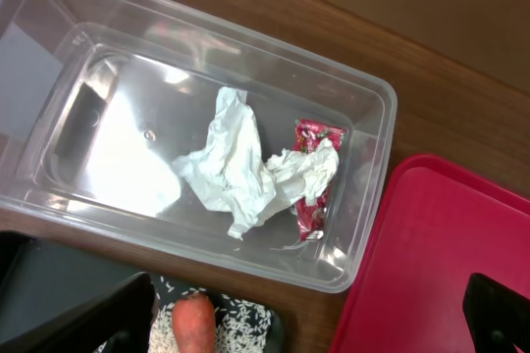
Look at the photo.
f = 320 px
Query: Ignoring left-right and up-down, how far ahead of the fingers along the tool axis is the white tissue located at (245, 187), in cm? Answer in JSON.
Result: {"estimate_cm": 19.8}
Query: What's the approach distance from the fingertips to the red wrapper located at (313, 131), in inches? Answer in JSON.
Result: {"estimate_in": 10.3}
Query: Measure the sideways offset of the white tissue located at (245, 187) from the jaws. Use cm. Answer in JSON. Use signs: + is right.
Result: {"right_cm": -6.3}
